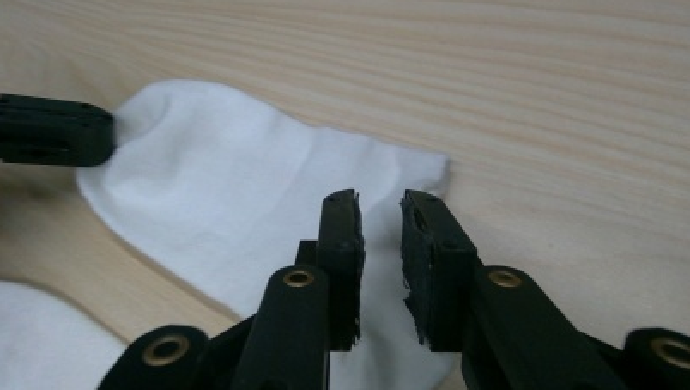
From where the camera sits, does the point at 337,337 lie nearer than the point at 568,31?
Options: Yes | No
Yes

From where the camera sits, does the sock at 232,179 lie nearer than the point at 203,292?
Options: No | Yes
No

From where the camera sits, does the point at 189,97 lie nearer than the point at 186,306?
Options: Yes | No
No

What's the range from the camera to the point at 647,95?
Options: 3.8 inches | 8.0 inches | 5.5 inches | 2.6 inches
5.5 inches

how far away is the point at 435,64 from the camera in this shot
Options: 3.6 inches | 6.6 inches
6.6 inches

